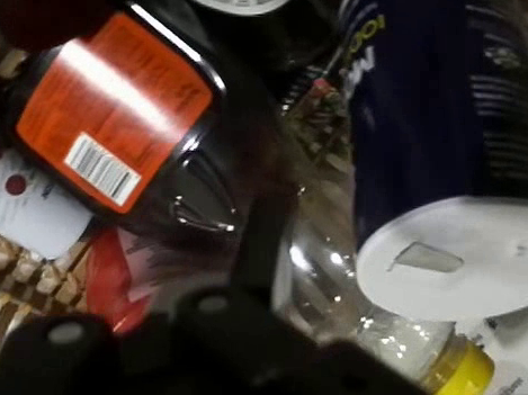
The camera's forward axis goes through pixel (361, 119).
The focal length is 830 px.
Report the vector from the camera to the smooth navy canister as three numbers in cm, with axes x right, y up, z forward.
Answer: (3.5, -3.4, 28.6)
Hey, could you tell me where the label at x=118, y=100 sits relative to the gripper camera? Give me x, y, z in cm, with the axes defined as x right, y up, z forward.
Answer: (-10.1, 0.8, 34.0)
